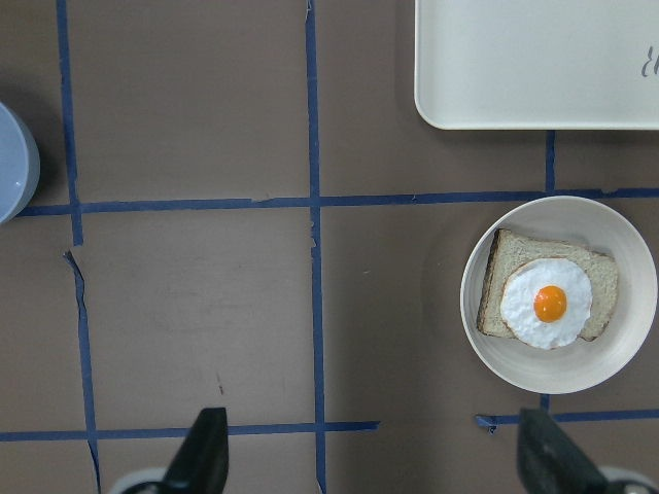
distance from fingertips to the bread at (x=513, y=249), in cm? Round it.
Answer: 36 centimeters
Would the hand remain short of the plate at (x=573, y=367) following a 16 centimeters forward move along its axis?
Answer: yep
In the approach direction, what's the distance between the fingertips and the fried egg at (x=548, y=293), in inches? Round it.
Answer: 12 inches
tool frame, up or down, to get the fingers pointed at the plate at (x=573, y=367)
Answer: down
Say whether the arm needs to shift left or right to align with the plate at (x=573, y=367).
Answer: right
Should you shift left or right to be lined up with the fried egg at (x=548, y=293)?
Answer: right
